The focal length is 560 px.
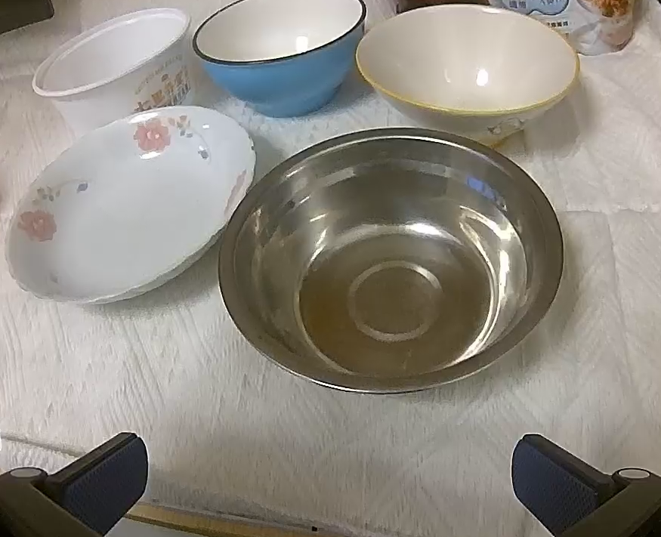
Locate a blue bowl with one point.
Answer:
[278,48]

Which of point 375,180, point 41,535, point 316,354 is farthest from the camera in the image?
point 375,180

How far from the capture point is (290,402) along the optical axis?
283 millimetres

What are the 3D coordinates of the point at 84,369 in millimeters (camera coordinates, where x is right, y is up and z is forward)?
(-145, -58, 308)

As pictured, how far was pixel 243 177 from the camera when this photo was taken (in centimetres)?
35.6

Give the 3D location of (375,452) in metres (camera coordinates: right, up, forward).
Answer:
(0.022, -0.089, 0.263)

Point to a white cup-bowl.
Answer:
(112, 67)

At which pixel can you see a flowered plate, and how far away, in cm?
(128, 205), 38.9 cm

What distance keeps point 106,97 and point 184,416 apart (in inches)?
10.81

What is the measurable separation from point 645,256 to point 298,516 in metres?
0.263

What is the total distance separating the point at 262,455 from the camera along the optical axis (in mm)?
269

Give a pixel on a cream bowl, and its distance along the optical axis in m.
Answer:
(466, 71), 0.445 m

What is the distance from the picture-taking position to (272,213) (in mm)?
313

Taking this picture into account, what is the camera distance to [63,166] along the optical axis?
0.389 m

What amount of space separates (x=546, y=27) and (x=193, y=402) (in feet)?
1.193

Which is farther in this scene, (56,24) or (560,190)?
(56,24)

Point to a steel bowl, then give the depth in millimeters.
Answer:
(389,256), 321 millimeters

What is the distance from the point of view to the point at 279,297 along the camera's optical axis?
0.299m

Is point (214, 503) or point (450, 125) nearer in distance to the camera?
point (214, 503)

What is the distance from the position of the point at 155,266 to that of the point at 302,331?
0.112m

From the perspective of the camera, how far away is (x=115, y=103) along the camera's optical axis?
0.427 m

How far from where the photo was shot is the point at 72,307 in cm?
33.8
